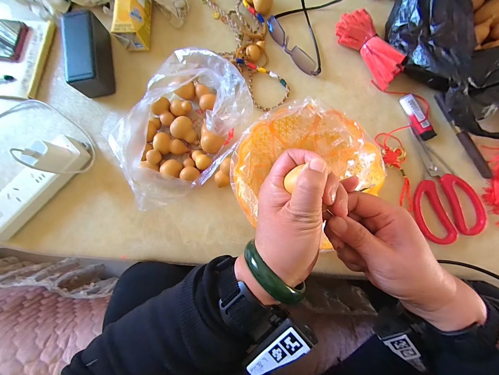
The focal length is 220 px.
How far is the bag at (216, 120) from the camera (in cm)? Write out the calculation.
Endpoints: (233, 64), (132, 191)
Real size ≈ 24.0 cm
Apparent size = √((233 - 132)² + (191 - 64)²) = 162 px
Depth = focal length · real size / apparent size = 220 · 24.0 / 162 = 32.6 cm
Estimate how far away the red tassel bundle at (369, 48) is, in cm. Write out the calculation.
Endpoints: (342, 14), (396, 76)
Real size ≈ 13.6 cm
Apparent size = √((396 - 342)² + (76 - 14)²) = 82 px
Depth = focal length · real size / apparent size = 220 · 13.6 / 82 = 36.5 cm
